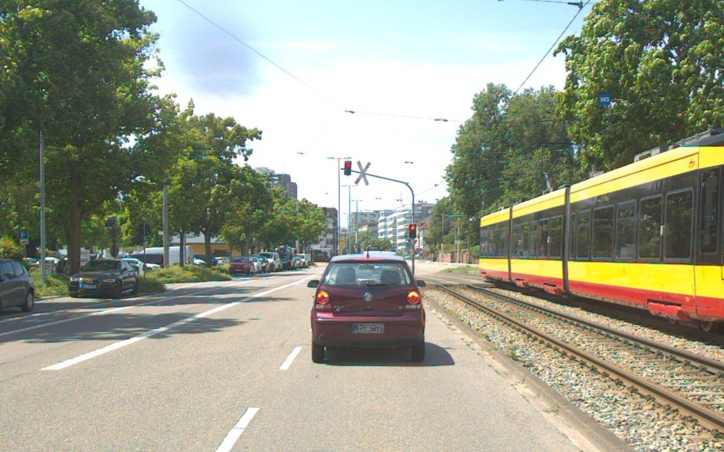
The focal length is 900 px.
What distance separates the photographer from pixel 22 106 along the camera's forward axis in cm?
3016

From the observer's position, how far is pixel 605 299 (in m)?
24.0

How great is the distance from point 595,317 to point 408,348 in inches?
410

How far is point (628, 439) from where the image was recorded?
6940 millimetres

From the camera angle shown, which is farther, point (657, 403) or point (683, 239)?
point (683, 239)

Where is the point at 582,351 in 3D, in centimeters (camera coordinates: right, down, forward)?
(331, 180, 1342)

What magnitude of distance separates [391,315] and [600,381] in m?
2.84

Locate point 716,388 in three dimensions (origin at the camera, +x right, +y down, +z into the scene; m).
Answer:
(4.16, 1.82, 10.47)

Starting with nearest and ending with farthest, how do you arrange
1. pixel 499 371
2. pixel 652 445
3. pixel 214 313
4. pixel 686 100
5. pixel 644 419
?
pixel 652 445 < pixel 644 419 < pixel 499 371 < pixel 214 313 < pixel 686 100

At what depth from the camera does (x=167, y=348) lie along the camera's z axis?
14.6 meters

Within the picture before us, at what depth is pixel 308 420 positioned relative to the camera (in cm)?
822

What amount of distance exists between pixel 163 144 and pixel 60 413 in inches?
1403

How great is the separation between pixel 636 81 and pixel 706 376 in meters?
29.0

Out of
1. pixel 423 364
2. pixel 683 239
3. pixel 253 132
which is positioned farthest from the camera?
pixel 253 132

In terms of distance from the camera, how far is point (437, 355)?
13.5m

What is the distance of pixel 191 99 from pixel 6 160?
14413 millimetres

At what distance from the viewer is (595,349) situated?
14.9 metres

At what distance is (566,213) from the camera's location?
1037 inches

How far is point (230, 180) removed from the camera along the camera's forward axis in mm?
70912

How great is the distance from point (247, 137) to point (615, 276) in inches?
2044

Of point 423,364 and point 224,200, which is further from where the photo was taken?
point 224,200

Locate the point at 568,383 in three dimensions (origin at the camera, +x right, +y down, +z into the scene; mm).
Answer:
(2429, 1764, 10503)
